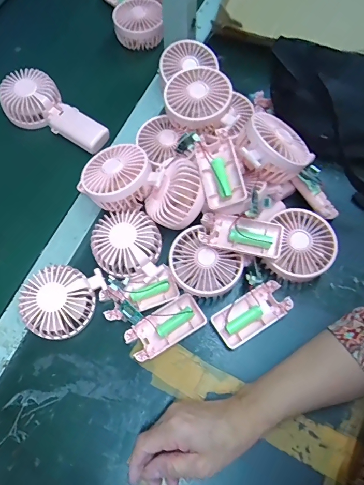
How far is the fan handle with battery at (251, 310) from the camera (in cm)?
40.6
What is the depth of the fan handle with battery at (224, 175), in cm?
39.7
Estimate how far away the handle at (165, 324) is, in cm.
40.6
